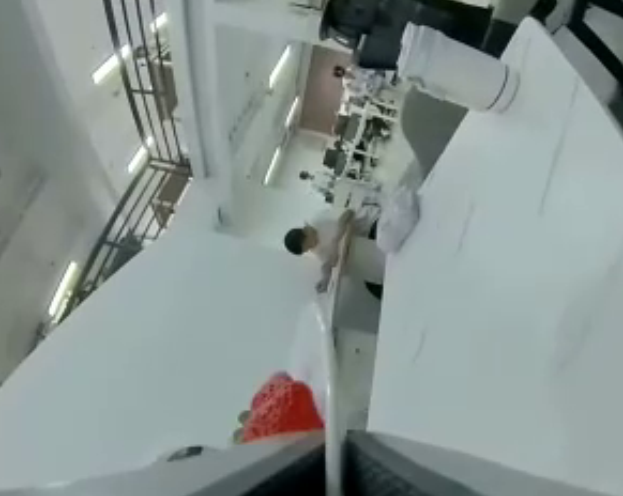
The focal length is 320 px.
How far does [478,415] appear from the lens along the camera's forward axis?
0.33 m

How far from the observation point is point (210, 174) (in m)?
4.83

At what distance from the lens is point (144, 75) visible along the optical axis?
3975 millimetres

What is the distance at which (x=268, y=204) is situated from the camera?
580.6cm

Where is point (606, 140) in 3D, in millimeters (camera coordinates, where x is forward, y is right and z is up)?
(238, 284, 112)

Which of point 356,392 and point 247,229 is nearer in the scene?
point 356,392

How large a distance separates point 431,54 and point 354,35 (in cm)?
88.7

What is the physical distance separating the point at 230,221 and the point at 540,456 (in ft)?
18.10

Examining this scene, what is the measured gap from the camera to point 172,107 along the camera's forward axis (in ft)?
14.31

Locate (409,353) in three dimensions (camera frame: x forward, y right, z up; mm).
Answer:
(612, 198, -213)

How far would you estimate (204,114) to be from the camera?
12.697 ft

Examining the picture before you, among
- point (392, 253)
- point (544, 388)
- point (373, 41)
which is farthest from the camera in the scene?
point (373, 41)

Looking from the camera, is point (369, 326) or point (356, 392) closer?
point (356, 392)

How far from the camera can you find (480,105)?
18.33 inches

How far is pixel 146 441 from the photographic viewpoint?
178.7 centimetres

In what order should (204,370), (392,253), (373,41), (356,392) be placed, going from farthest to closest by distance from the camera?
(204,370) → (356,392) → (373,41) → (392,253)

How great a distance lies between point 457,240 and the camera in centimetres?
54.1

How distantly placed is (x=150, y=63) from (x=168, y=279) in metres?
3.07

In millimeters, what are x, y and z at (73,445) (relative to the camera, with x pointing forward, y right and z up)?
(1652, -1582, -1254)

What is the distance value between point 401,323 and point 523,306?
0.41 metres

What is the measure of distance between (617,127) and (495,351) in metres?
0.28

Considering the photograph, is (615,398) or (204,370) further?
(204,370)

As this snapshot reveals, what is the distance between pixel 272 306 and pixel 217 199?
9.839ft
